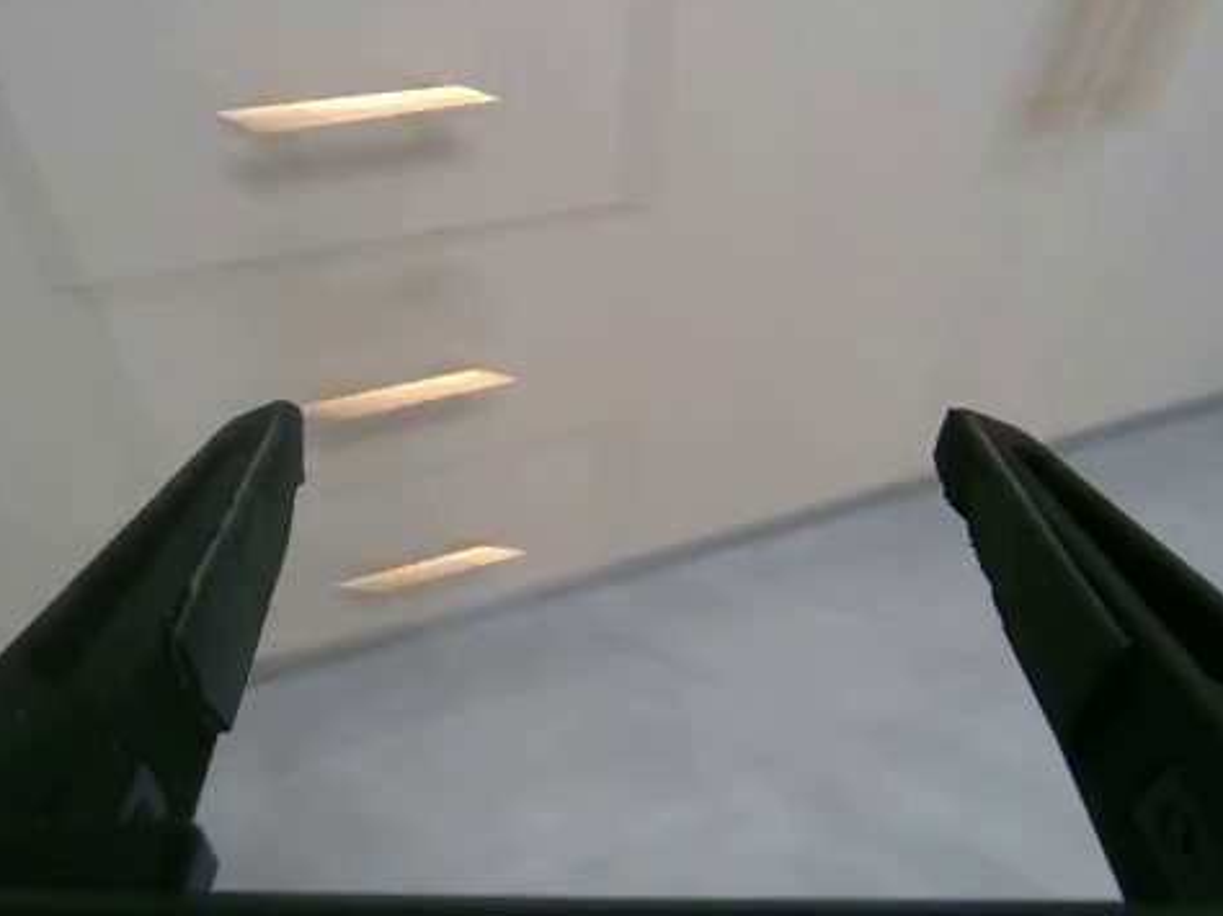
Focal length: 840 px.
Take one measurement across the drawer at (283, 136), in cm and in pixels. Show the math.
True size ≈ 37.3 cm
Opposite edges: (1, 136), (620, 136)
Size in the image = 620 - 1 = 619 px
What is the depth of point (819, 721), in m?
0.919
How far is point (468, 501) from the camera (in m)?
0.767
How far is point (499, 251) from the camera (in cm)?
60.7
